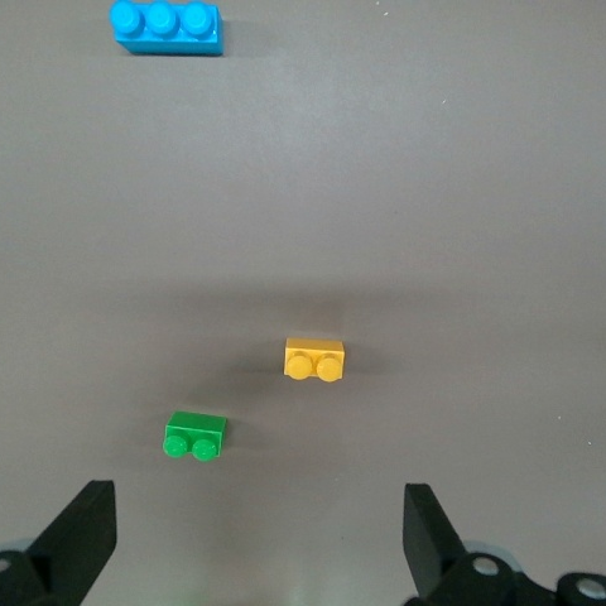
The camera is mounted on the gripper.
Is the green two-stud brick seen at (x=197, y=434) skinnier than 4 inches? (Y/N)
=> Y.
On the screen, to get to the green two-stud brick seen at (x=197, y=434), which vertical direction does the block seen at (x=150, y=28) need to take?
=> down
